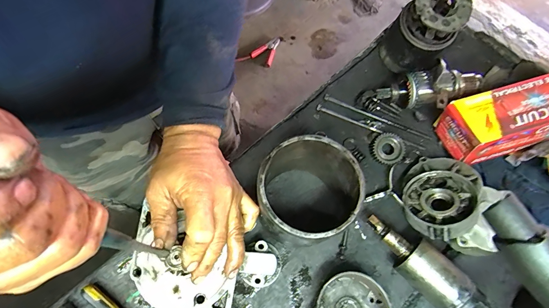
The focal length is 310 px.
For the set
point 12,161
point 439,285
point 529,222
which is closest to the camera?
point 12,161

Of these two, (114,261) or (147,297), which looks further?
(114,261)

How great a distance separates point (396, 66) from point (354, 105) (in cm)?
9.0

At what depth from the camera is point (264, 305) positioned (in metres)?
0.38

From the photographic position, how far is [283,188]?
17.07 inches

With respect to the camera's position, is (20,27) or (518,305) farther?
(518,305)

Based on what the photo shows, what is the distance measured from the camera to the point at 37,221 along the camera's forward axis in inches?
5.28

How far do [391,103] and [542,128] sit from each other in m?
0.18

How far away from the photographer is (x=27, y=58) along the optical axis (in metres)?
0.24

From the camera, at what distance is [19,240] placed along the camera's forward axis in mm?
127

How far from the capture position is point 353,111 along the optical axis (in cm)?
45.9

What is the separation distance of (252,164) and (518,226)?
32.3cm

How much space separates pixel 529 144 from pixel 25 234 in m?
0.52

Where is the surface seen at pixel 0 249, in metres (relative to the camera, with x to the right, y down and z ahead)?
(-0.111, 0.039, 0.125)

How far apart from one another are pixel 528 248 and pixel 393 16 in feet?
5.01

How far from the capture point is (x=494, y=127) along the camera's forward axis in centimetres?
37.4

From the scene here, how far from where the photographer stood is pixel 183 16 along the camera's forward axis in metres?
0.29

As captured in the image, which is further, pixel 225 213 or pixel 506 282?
pixel 506 282

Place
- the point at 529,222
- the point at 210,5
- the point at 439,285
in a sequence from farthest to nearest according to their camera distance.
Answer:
1. the point at 439,285
2. the point at 210,5
3. the point at 529,222

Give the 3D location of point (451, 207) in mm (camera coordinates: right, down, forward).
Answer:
(209, 63, 363)

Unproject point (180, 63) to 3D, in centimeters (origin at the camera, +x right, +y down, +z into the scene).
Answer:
(-9.3, -9.0, 30.5)

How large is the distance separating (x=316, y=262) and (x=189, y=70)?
27.5cm

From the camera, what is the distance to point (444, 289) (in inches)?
13.44
